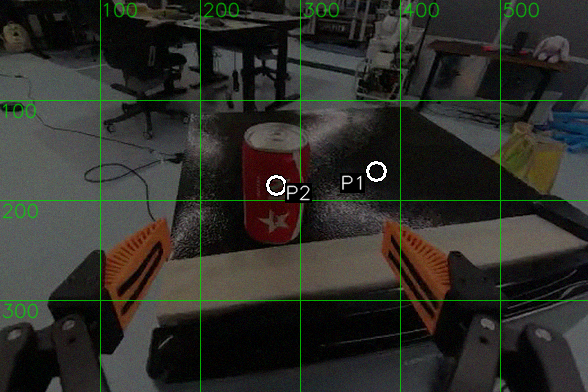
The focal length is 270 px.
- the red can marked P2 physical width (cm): 5.4
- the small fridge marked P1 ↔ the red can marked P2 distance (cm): 21.5
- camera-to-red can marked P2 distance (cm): 22.0
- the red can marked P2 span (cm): 11.2
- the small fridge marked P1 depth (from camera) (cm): 38.0
